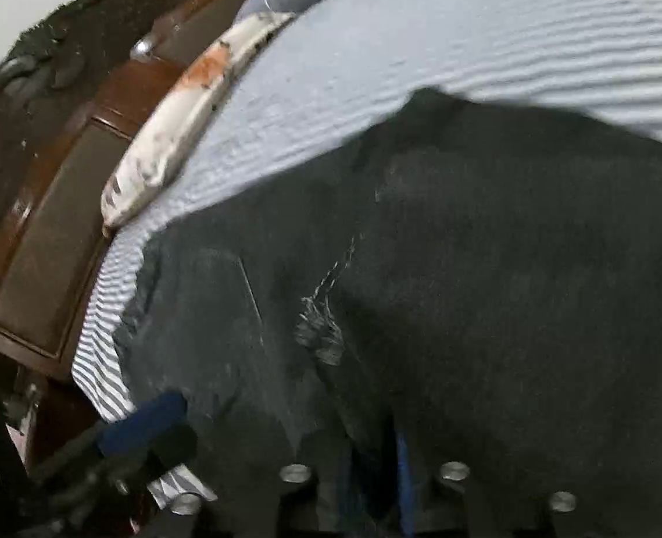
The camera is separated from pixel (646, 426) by 6.5 cm.
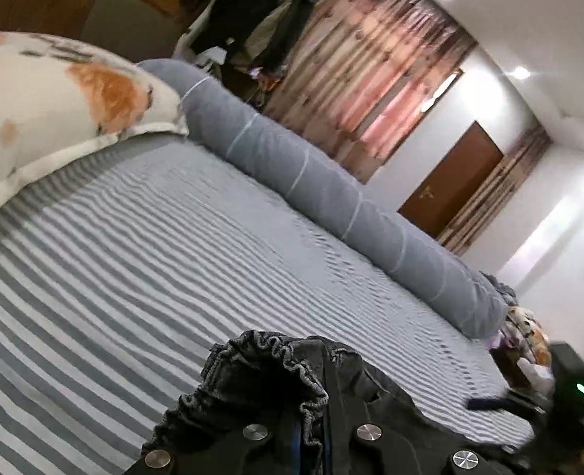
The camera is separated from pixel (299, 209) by 82.4 cm.
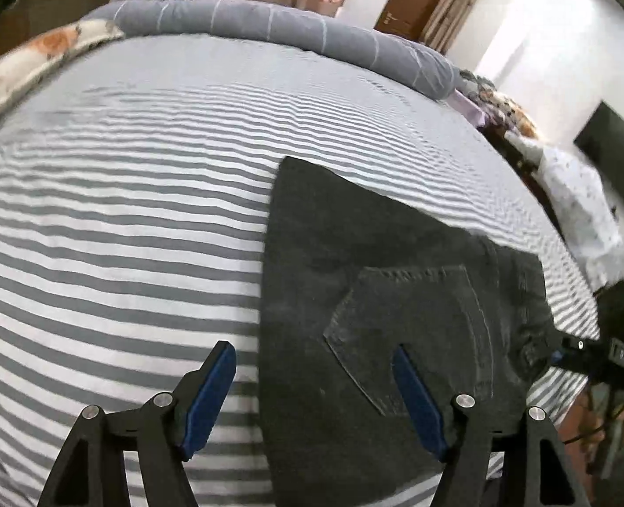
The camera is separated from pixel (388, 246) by 20.8 cm.
